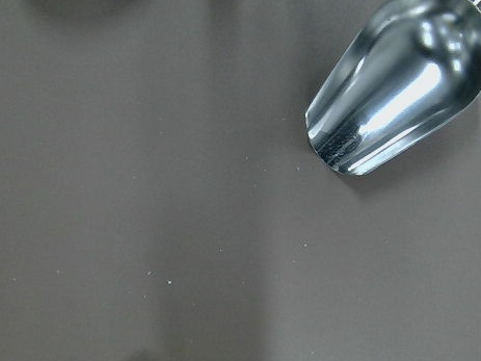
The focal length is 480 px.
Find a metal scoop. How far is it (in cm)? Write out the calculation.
Pixel: (417, 65)
Edge pixels: (363, 31), (462, 110)
Span in the image = √((462 − 363)² + (110 − 31)²) = 127 px
Real span ≈ 9.3 cm
Distance = focal length × real span ÷ span in the image = 480 × 9.3 ÷ 127 = 35.1 cm
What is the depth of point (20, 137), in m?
0.424
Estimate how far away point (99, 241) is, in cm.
41.2
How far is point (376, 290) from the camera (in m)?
0.382
